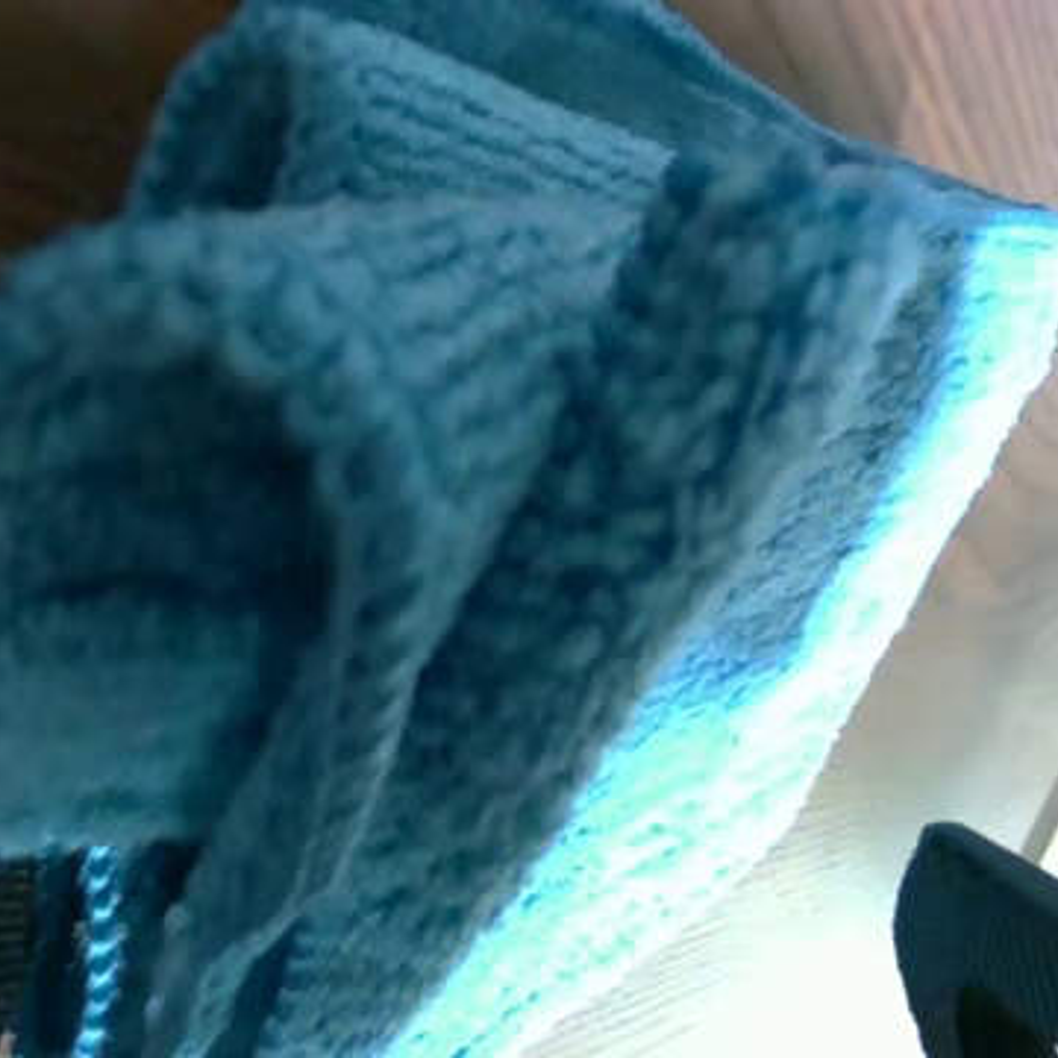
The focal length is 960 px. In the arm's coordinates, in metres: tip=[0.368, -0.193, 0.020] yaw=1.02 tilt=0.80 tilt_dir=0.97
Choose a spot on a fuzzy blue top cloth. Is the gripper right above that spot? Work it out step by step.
Fuzzy blue top cloth: pixel (436, 471)
Where the gripper would land: (252, 717)
Gap right in the image ≈ -0.013 m (measured parallel to the ground, though from here the point appears right of the landing spot)
Gap up in the image ≈ 0.051 m
Image right, in the arm's axes = (cos(yaw), sin(yaw)) = (cos(1.02), sin(1.02)) = (0.523, 0.852)
Image up, in the arm's axes = (-sin(yaw), cos(yaw)) = (-0.852, 0.523)
Move = gap right × image right + gap up × image up = -0.013 × (0.523, 0.852) + 0.051 × (-0.852, 0.523) = (-0.050, 0.016) m
Goal = tip + move = (0.368, -0.193) + (-0.050, 0.016) = (0.318, -0.177) m
Length of the move = √((-0.050)² + 0.016²) = 0.052 m
Lined up (within 0.02 m)? 0.052 ≥ 0.02, so no
